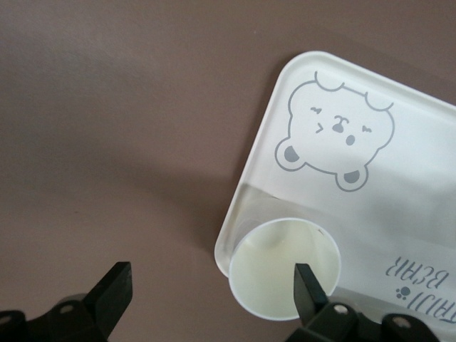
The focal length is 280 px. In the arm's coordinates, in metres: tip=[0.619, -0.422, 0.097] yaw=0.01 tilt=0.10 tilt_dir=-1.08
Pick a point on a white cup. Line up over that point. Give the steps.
White cup: pixel (276, 239)
Where the gripper would land: (214, 219)
Offset right in the image ~ 0.058 m
Offset up in the image ~ -0.019 m
Image right, in the arm's axes = (cos(yaw), sin(yaw)) = (cos(0.01), sin(0.01)) = (1.000, 0.010)
Image up, in the arm's axes = (-sin(yaw), cos(yaw)) = (-0.010, 1.000)
Move = offset right * image right + offset up * image up = 0.058 * (1.000, 0.010) + (-0.019) * (-0.010, 1.000) = (0.058, -0.018) m
Goal = tip + move = (0.619, -0.422) + (0.058, -0.018) = (0.677, -0.440) m
Length of the move = sqrt(0.058**2 + (-0.018)**2) = 0.061 m
Already lined up (within 0.02 m)? 0.061 >= 0.02, so no
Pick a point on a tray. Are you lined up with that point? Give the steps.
Tray: pixel (353, 146)
Where the gripper would land: (214, 219)
Offset right in the image ~ 0.131 m
Offset up in the image ~ 0.068 m
Image right, in the arm's axes = (cos(yaw), sin(yaw)) = (cos(0.01), sin(0.01)) = (1.000, 0.010)
Image up, in the arm's axes = (-sin(yaw), cos(yaw)) = (-0.010, 1.000)
Move = offset right * image right + offset up * image up = 0.131 * (1.000, 0.010) + 0.068 * (-0.010, 1.000) = (0.130, 0.069) m
Goal = tip + move = (0.619, -0.422) + (0.130, 0.069) = (0.749, -0.353) m
Length of the move = sqrt(0.130**2 + 0.069**2) = 0.147 m
Lined up (within 0.02 m)? 0.147 >= 0.02, so no
